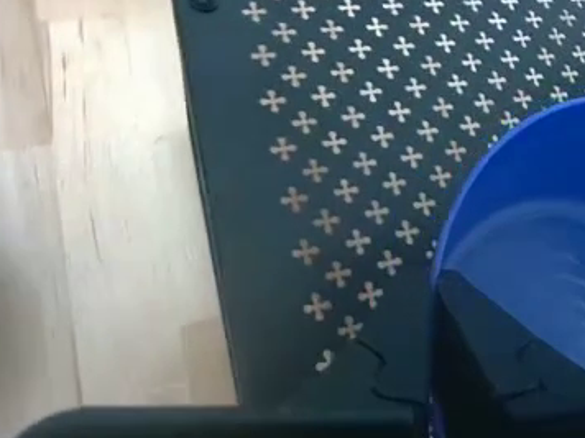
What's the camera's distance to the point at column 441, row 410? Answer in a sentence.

That's 8.9 cm.

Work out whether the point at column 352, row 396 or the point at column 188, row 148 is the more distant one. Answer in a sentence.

The point at column 188, row 148 is further away.

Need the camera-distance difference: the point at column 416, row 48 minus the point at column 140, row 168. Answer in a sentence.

That's about -11.8 cm.

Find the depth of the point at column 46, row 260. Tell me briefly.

Somewhere near 27.9 cm.

